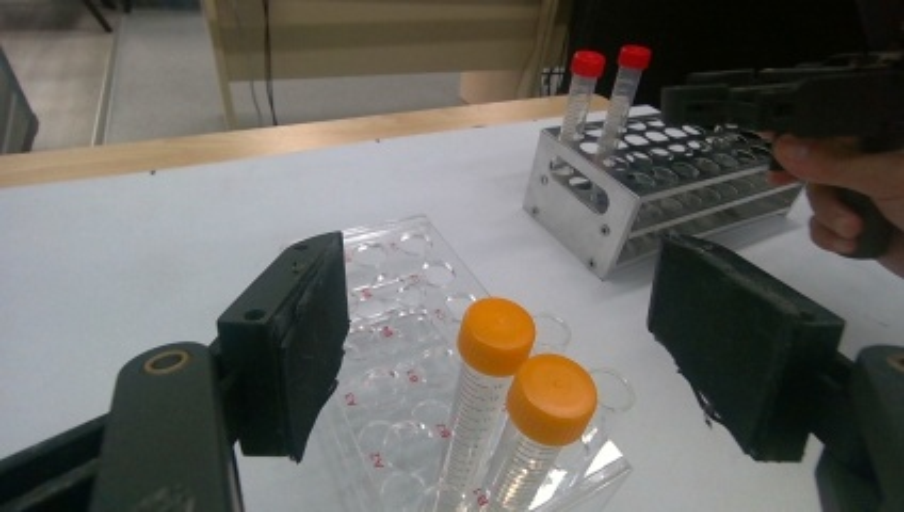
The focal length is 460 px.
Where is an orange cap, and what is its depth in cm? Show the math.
Pixel: (551, 404)
Edge pixels: (515, 375), (588, 424)
Span in the image = √((588 - 515)² + (424 - 375)²) = 88 px
Physical span ≈ 2.0 cm
Distance from the camera = focal length × physical span / span in the image = 460 × 2.0 / 88 = 10.5 cm
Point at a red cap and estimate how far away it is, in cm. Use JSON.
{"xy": [589, 62], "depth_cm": 30.8}
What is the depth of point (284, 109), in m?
2.12
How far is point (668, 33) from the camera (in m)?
1.24
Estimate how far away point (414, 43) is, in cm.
159.6
